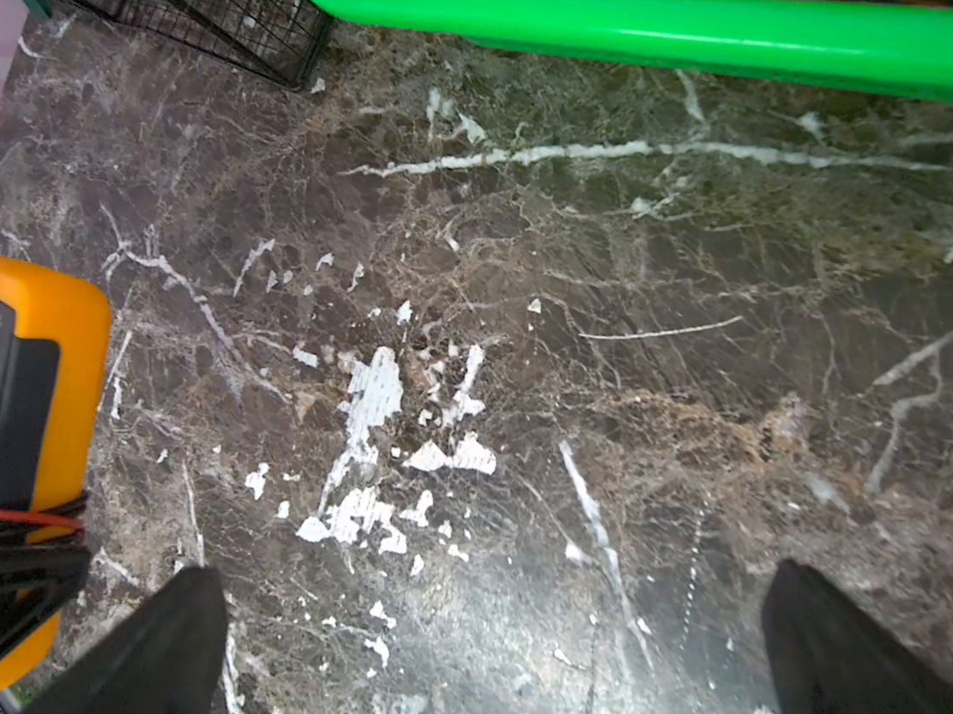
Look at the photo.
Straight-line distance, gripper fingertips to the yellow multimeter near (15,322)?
18.8 cm
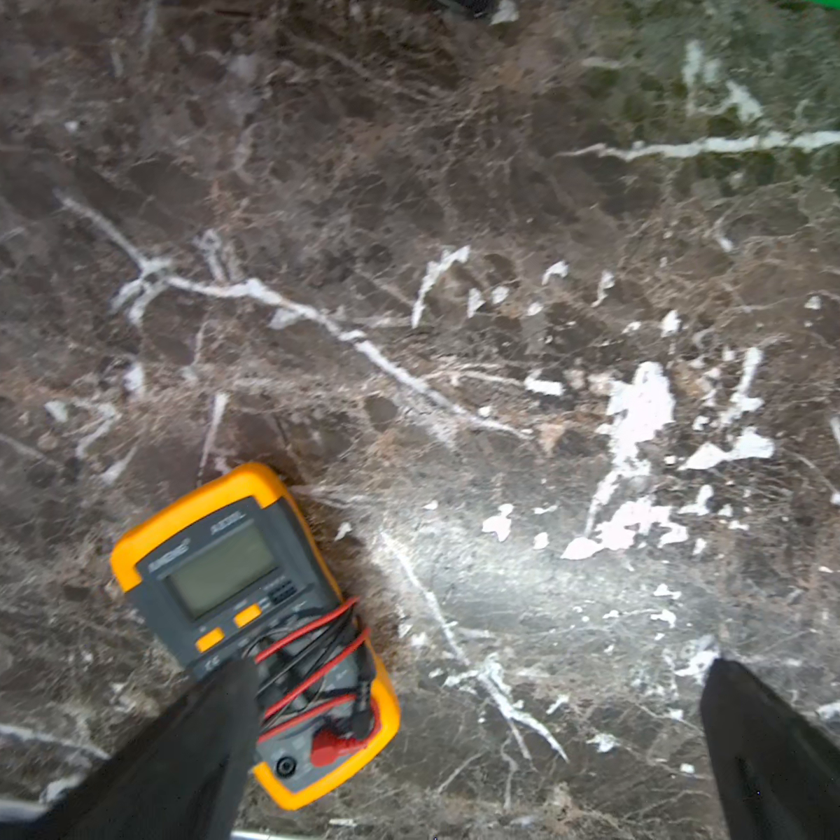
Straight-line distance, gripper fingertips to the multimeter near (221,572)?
15.8 cm
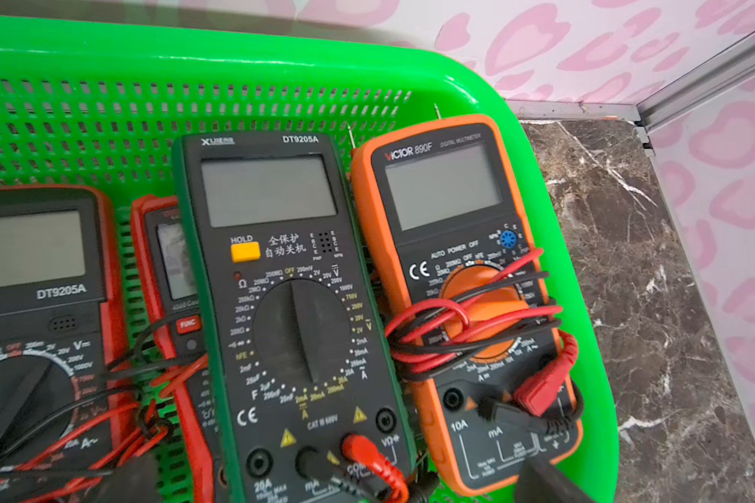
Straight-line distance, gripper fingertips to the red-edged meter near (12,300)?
17.9 cm
